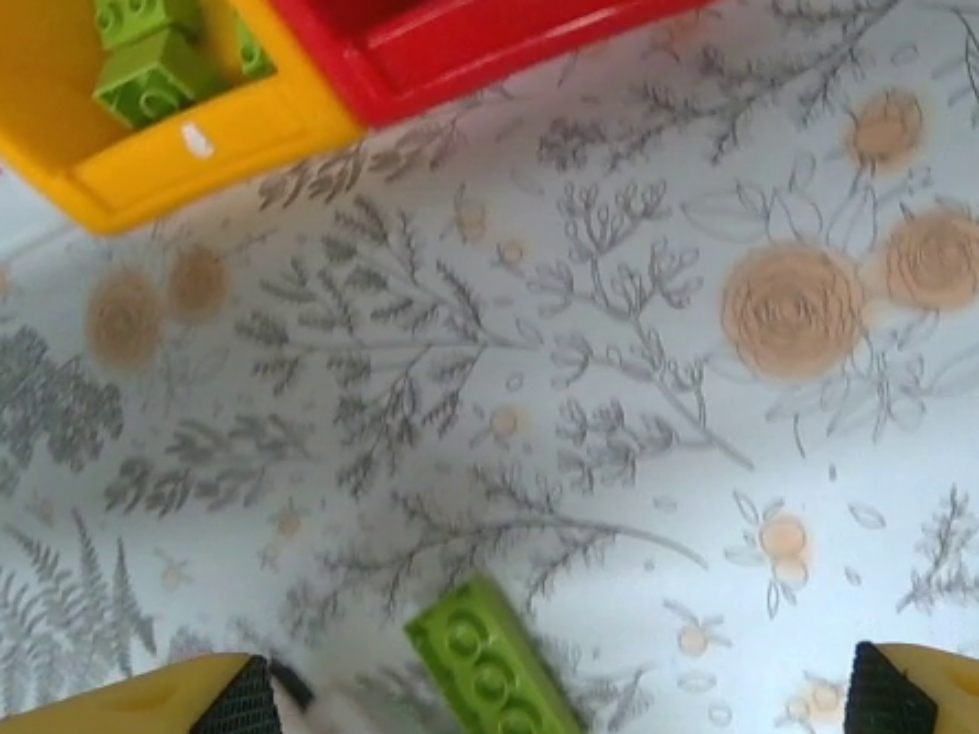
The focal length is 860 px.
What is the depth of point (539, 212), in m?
0.276
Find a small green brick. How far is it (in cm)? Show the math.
Pixel: (155, 76)
Edges: (99, 103), (201, 56)
Size in the image = √((201 - 99)² + (103 - 56)²) = 112 px
Physical size ≈ 3.9 cm
Depth = focal length × physical size / size in the image = 860 × 3.9 / 112 = 29.9 cm
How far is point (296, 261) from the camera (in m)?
0.312
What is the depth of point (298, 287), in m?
0.312
